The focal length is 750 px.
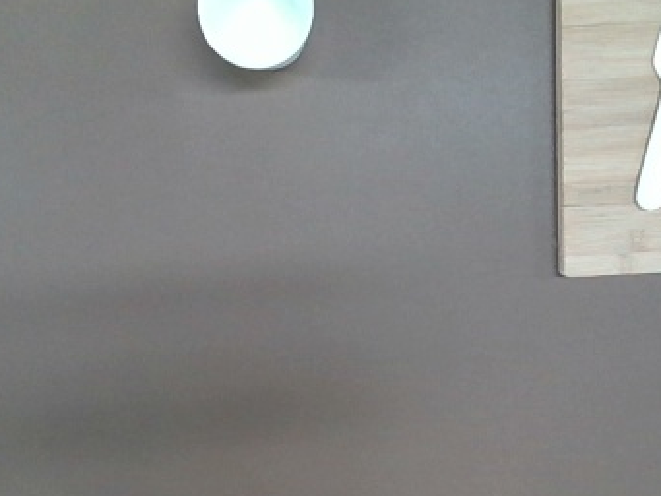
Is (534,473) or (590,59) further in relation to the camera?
(534,473)

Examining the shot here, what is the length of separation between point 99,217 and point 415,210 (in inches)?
9.90

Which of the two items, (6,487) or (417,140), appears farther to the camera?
(6,487)

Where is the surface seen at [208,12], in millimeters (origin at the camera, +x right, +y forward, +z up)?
(-81, 520, 155)

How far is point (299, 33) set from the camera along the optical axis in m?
0.53

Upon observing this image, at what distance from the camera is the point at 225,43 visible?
1.734ft

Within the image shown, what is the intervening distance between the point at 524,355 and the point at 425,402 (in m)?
0.09

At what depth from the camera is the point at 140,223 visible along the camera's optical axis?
0.61 metres

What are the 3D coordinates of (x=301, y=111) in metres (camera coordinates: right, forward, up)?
(-0.022, 0.594, 0.104)

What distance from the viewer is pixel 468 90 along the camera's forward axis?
58.6 cm

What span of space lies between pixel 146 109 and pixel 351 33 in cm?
16.9

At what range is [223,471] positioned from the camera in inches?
24.52

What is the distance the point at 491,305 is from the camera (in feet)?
1.97

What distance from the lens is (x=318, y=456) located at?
0.62 m

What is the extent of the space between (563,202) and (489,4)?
0.16m

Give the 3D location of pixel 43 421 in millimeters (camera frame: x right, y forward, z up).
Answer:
(-242, 626, -147)

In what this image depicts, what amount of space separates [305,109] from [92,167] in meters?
0.17

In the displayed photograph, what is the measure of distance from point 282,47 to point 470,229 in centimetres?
19.8

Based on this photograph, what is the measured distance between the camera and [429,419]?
0.61 meters

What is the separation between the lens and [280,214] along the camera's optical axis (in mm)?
602

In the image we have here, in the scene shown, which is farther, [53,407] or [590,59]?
[53,407]
